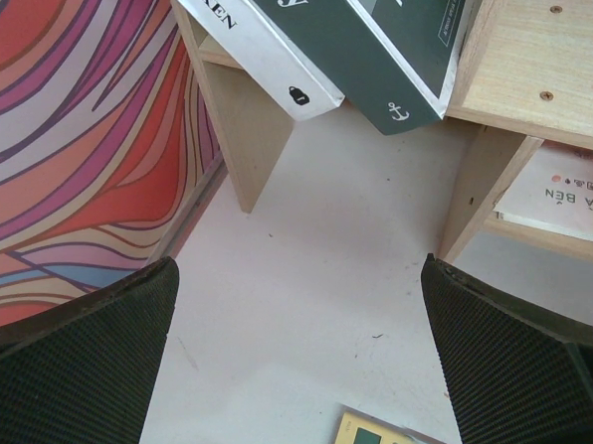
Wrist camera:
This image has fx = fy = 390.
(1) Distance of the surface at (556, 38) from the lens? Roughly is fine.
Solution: Estimated at 27 cm.
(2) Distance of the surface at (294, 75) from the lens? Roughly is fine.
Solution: Estimated at 21 cm.
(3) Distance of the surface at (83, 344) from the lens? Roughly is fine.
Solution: Estimated at 9 cm.
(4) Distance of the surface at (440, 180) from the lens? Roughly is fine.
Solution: Estimated at 52 cm.
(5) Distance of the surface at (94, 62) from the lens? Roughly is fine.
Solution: Estimated at 36 cm.
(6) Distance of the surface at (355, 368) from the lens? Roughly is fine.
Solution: Estimated at 41 cm.
